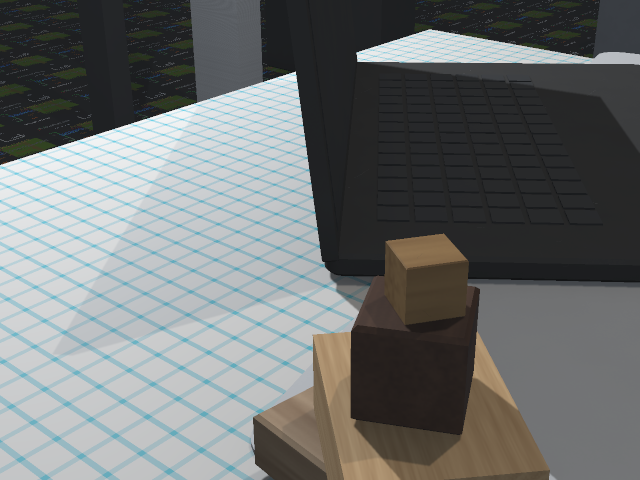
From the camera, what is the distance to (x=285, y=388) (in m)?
0.356

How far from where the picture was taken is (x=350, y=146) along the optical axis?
55.6cm

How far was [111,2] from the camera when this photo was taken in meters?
2.418

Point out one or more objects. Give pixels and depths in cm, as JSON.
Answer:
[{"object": "block", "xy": [412, 365], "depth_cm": 23.7}]

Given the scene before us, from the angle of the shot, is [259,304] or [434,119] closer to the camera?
[259,304]

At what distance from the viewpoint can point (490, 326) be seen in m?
0.391

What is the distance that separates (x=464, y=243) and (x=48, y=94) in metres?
2.859

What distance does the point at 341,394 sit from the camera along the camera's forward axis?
0.859 feet

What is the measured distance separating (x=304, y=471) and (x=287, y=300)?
0.138 metres

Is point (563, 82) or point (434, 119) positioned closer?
point (434, 119)

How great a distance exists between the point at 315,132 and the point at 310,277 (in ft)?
0.243

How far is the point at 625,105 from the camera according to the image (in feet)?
2.042

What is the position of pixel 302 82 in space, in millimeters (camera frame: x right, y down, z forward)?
(-7, -67, 391)

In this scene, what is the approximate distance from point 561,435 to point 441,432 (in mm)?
97

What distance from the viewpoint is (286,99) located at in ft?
2.256

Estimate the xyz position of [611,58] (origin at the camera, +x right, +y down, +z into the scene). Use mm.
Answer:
(246, -153, 775)

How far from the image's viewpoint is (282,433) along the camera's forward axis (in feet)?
0.959
